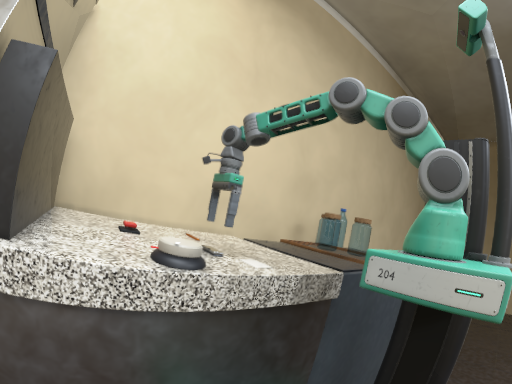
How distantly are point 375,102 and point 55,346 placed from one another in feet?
2.89

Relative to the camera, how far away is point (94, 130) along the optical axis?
100.1 cm

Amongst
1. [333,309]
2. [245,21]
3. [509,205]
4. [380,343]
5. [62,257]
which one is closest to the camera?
[62,257]

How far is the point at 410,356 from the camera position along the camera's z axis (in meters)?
0.55

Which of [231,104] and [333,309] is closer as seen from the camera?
[333,309]

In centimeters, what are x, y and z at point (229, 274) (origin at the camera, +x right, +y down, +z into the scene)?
(-6.0, 18.6, 56.7)

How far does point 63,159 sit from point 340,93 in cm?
111.1

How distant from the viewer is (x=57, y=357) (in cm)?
34.4

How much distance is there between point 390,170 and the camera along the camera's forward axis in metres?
2.55

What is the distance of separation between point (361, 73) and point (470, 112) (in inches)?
90.01

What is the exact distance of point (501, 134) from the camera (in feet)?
1.38

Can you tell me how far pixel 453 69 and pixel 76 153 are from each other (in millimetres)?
3537

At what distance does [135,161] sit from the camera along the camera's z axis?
1.13 metres

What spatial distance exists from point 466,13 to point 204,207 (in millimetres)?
1371

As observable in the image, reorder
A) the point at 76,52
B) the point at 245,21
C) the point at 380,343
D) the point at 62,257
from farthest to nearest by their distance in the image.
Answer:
the point at 245,21
the point at 380,343
the point at 76,52
the point at 62,257

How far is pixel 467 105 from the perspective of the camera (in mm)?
2722

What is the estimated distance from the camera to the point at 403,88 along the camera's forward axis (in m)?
2.82

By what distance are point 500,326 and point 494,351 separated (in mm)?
1136

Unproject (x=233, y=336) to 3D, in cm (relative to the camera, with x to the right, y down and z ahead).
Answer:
(-5.7, 36.7, 59.2)

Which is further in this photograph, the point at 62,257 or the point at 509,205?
the point at 509,205

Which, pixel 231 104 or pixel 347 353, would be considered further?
pixel 231 104

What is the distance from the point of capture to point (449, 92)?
2.63 metres

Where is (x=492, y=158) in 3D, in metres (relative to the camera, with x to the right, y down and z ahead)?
(4.285, -0.607, 3.331)
